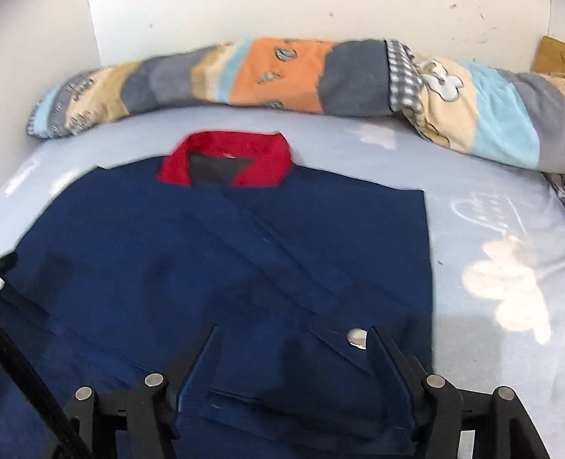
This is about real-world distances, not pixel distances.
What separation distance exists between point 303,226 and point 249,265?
0.207 feet

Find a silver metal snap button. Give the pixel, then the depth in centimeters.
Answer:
(357, 337), 15.8 centimeters

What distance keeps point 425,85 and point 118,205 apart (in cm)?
48.2

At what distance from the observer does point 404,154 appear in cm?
34.5

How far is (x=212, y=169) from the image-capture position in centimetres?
30.3

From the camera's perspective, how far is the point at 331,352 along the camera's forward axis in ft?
0.511

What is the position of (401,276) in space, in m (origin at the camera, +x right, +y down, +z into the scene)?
(0.095, 0.036, 0.191)

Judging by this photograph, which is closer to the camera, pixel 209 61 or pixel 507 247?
pixel 507 247

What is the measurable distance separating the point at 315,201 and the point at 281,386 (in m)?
0.172

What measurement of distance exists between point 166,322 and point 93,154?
46.8cm

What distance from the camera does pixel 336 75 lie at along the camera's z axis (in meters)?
0.375

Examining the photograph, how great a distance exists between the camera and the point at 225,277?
0.638 feet

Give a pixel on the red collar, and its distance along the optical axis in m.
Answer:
(233,142), 0.339 m

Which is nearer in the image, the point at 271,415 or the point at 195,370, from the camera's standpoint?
the point at 195,370

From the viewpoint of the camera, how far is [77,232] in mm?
248

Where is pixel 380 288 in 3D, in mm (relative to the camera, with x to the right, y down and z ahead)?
(74, 44, 186)

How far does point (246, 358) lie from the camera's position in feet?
0.511

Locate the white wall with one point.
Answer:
(298,4)

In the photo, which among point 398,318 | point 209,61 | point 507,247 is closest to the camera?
point 398,318

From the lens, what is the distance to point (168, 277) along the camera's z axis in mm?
202
